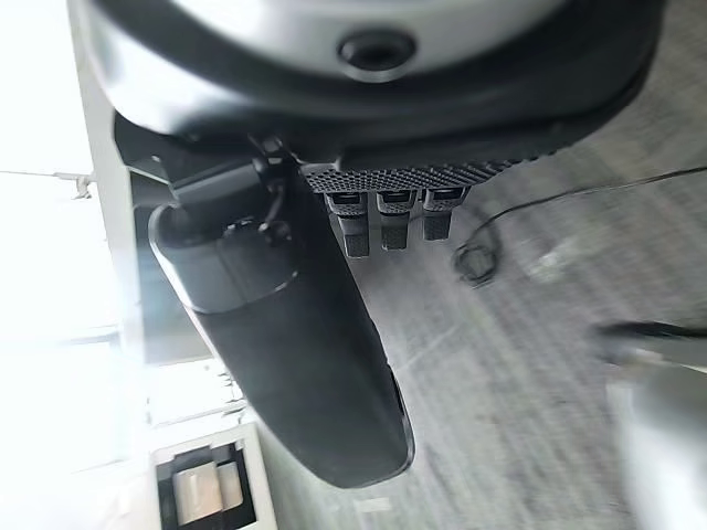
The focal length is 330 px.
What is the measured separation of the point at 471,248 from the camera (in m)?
0.822

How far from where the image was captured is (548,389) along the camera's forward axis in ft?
2.261

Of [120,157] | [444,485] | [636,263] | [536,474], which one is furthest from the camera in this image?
[444,485]

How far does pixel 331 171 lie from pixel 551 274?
712 millimetres

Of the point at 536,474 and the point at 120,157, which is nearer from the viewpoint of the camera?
the point at 120,157

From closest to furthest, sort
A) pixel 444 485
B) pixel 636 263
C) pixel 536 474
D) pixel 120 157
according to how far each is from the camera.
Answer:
pixel 120 157, pixel 636 263, pixel 536 474, pixel 444 485

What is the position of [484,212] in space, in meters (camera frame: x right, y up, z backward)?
(0.312, 0.148, -0.783)

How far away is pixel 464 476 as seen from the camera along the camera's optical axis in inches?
35.69

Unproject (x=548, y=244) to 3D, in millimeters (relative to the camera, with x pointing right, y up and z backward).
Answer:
(392, 62, -665)

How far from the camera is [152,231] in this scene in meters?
0.065

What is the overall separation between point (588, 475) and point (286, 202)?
0.832 m

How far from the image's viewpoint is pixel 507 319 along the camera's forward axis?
755 millimetres

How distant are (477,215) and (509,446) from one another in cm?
54.9

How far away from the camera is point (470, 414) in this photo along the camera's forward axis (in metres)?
0.873

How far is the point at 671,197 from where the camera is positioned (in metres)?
0.499

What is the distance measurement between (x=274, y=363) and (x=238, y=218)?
3.2cm

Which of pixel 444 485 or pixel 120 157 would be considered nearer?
pixel 120 157

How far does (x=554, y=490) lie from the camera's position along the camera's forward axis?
694 millimetres

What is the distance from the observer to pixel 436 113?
0.048m

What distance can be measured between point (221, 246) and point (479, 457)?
3.251 ft

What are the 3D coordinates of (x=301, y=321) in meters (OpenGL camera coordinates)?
(-0.011, -0.010, -0.069)

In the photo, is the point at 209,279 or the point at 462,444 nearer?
the point at 209,279

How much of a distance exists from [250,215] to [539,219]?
74.0cm
